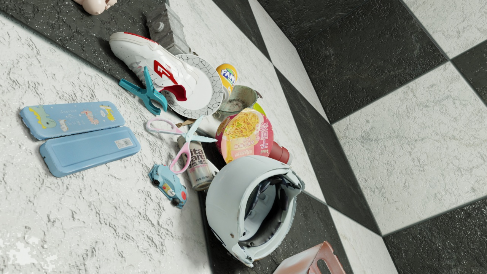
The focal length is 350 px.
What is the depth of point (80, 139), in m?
0.61
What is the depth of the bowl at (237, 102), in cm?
115.3
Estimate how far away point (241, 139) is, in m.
0.97
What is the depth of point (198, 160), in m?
0.81
